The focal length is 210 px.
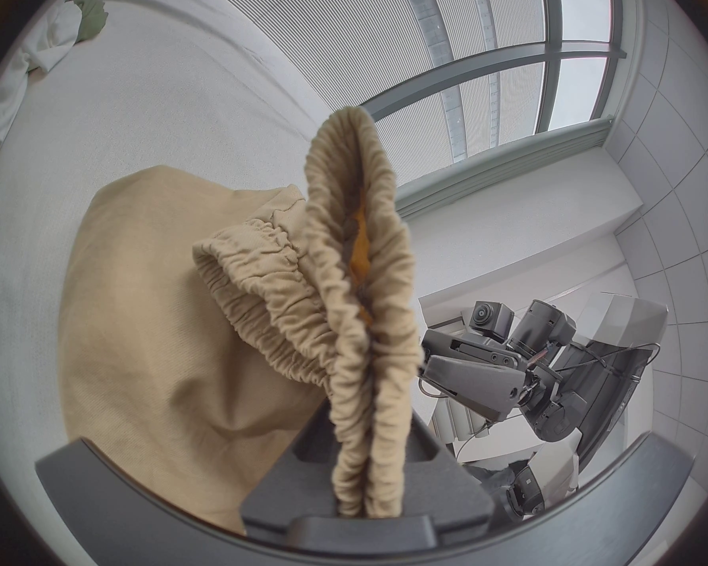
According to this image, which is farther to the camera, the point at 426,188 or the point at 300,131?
the point at 426,188

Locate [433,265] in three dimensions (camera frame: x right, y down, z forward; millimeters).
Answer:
(711, -150, 1747)

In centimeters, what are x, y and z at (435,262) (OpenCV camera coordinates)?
(72.5, -18.2, 174.2)

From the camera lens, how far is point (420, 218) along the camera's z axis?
5.974ft

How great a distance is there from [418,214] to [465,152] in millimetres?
685

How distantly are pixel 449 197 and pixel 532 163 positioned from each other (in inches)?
35.58

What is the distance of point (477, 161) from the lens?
51.03 inches

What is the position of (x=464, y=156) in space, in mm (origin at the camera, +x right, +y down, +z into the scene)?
(895, -1024, 1361)

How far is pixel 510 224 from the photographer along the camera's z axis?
1.46 meters

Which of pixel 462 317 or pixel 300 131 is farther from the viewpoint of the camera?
pixel 462 317

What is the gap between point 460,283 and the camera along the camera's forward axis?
5.339 feet

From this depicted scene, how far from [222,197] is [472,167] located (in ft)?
5.85

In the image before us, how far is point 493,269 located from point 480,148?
3.308ft

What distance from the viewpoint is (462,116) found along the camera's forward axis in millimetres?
1025

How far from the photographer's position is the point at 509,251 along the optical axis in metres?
1.45

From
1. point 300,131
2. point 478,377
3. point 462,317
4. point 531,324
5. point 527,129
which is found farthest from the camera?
point 462,317

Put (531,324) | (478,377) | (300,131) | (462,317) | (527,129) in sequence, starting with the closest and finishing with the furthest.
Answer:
(478,377) → (531,324) → (300,131) → (527,129) → (462,317)

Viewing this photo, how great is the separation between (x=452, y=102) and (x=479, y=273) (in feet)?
4.31

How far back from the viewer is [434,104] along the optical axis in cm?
94.5

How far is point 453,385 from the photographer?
0.299 ft

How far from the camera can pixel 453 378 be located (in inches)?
3.56

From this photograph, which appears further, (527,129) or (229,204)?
(527,129)

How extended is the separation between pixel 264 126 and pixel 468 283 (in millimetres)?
1827
